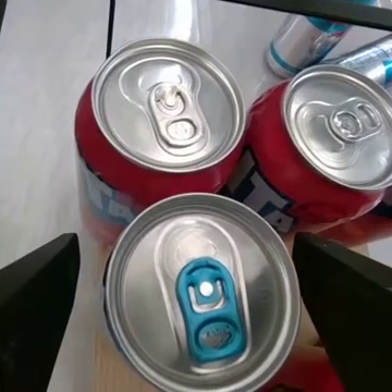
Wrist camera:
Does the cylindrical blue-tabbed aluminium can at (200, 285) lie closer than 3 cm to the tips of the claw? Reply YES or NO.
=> YES
